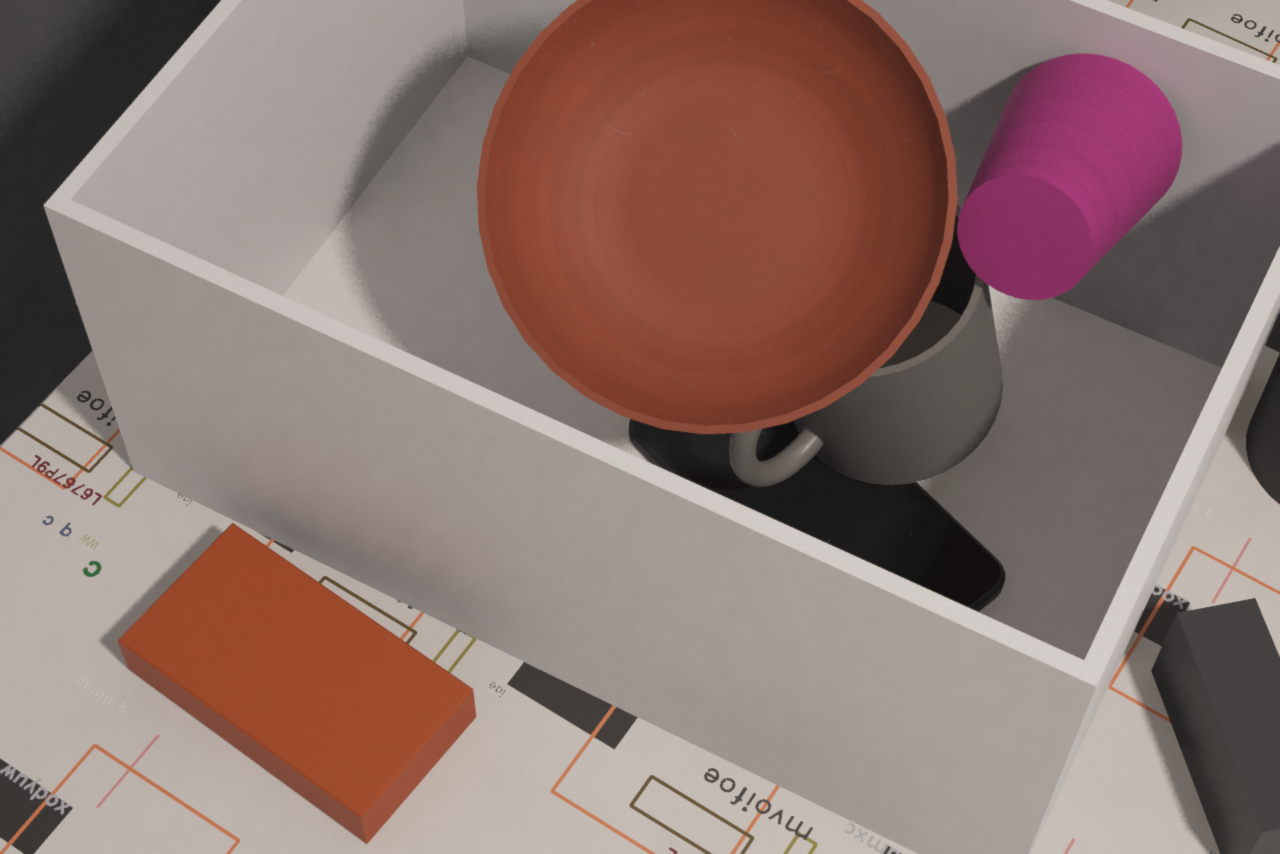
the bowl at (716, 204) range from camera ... 81.7 cm
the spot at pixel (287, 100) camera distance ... 87.1 cm
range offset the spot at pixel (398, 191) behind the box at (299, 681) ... 15.4 cm
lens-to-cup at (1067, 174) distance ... 77.0 cm
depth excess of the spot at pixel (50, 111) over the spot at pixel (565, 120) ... 41.4 cm
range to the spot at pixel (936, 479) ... 89.4 cm
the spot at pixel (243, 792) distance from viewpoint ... 82.1 cm
